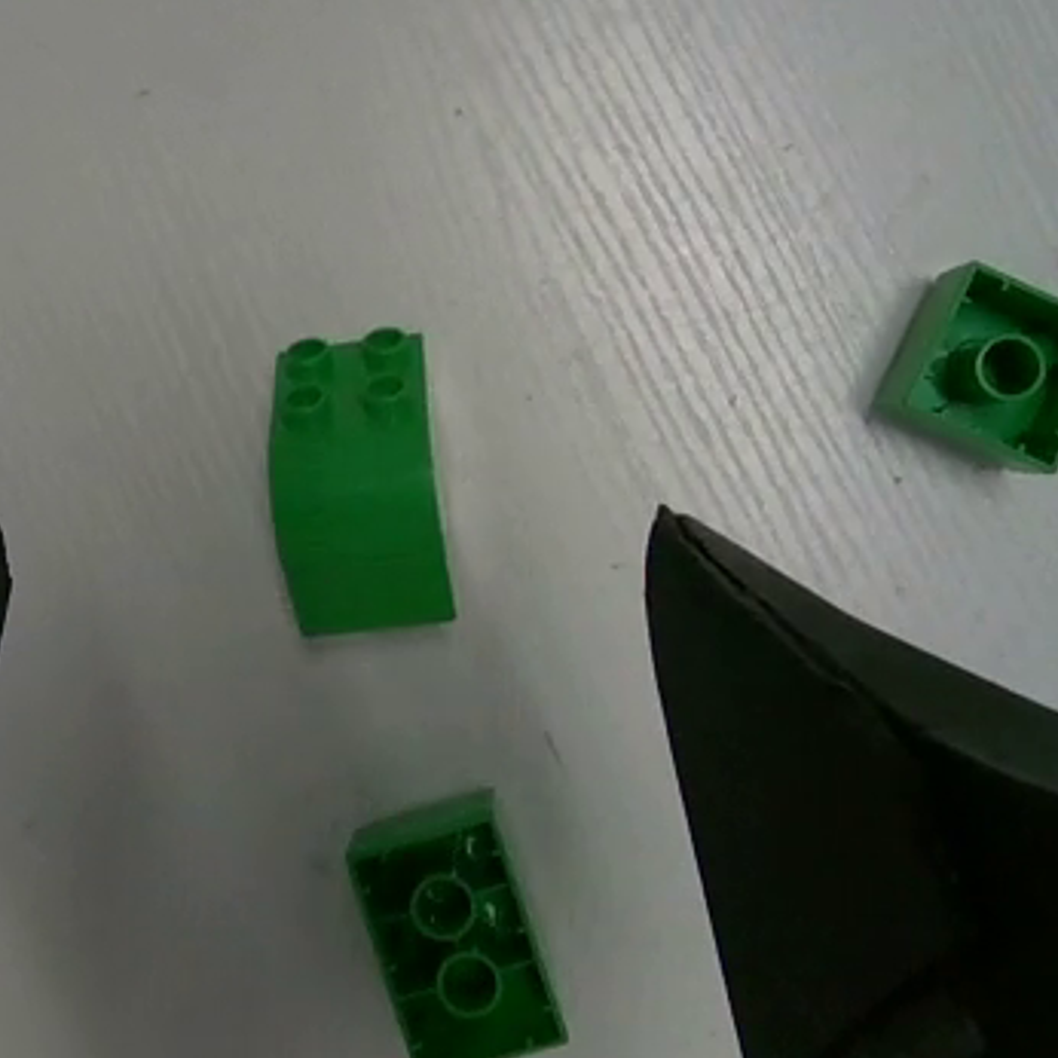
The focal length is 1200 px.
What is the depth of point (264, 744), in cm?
26.6
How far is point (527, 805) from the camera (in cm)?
25.9
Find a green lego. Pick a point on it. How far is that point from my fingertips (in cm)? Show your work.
Where the fingertips would meet: at (323, 540), depth ≈ 14.9 cm
Green lego: at (995, 374), depth ≈ 24.0 cm
Ahead = object depth - fingertip depth = 24.0 - 14.9 = 9.1 cm
Right of the fingertips ≈ 13.2 cm
Down from the fingertips ≈ -2.3 cm
Total distance = sqrt(ahead^2 + right^2 + down^2) = sqrt(9.1^2 + 13.2^2 + (-2.3)^2) = 16.2 cm
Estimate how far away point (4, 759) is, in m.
0.27
